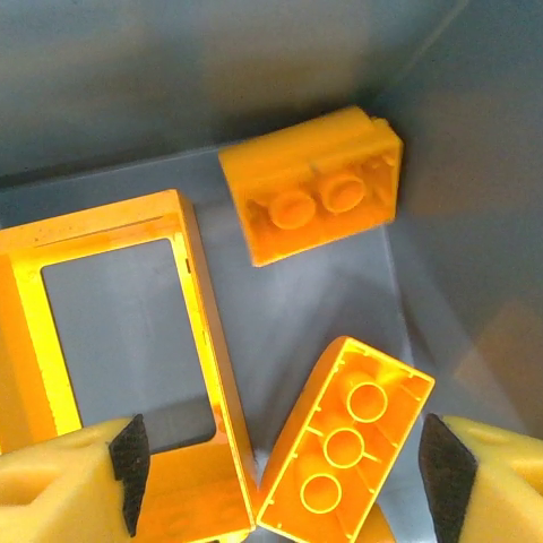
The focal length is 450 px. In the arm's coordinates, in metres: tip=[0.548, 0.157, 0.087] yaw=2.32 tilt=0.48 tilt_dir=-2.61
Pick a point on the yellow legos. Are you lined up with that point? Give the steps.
Yellow legos: at (310, 187)
Spot straight below the gripper: (262, 375)
Offset right in the image ≈ 0.013 m
Offset up in the image ≈ 0.060 m
Image right, in the arm's axes = (cos(yaw), sin(yaw)) = (cos(2.32), sin(2.32)) = (-0.681, 0.732)
Image up, in the arm's axes = (-sin(yaw), cos(yaw)) = (-0.732, -0.681)
Move = offset right × image right + offset up × image up = 0.013 × (-0.681, 0.732) + 0.060 × (-0.732, -0.681) = (-0.053, -0.031) m
Goal = tip + move = (0.548, 0.157) + (-0.053, -0.031) = (0.495, 0.126) m
Length of the move = √((-0.053)² + (-0.031)²) = 0.061 m
Lined up (within 0.02 m)? 0.061 ≥ 0.02, so no
